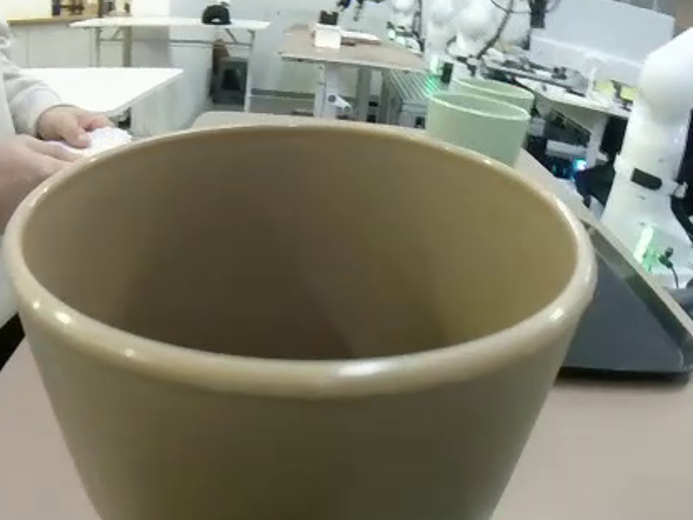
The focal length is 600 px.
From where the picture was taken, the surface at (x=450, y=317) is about 11 cm away.
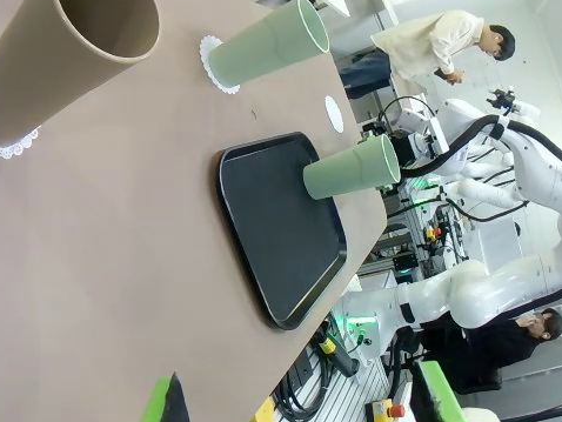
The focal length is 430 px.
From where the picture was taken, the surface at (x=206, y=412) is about 40 cm away.
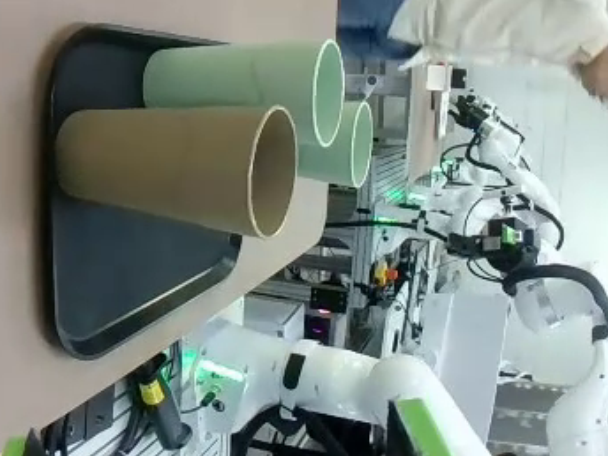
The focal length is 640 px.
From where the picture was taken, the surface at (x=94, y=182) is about 42 cm away.
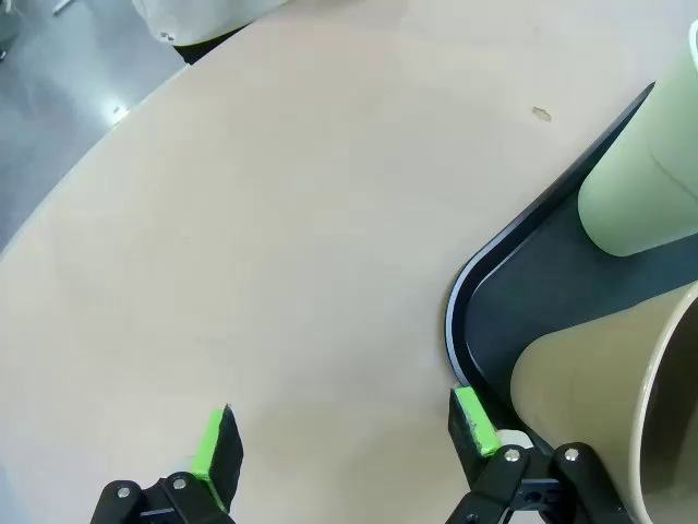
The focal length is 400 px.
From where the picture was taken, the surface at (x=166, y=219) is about 27 cm away.
